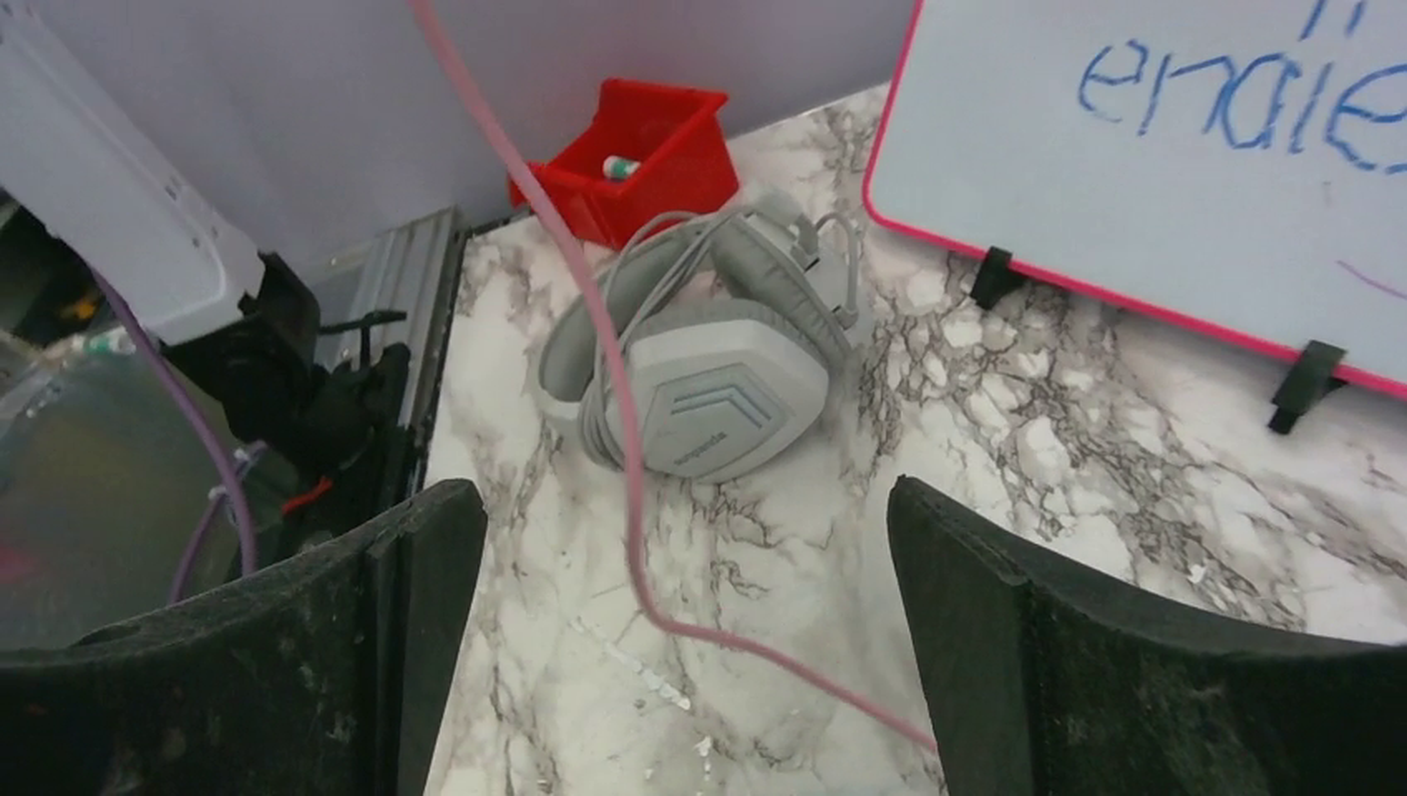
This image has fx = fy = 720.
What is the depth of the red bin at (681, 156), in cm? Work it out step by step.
Actual size ≈ 13.7 cm
Opposite edges: (546, 191), (716, 122)
Apparent size = √((716 − 546)² + (191 − 122)²) = 183 px
Distance = focal length × actual size ÷ apparent size = 720 × 13.7 ÷ 183 = 53.9 cm
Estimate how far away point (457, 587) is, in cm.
13.3
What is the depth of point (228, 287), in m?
0.40
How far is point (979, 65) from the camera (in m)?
0.41
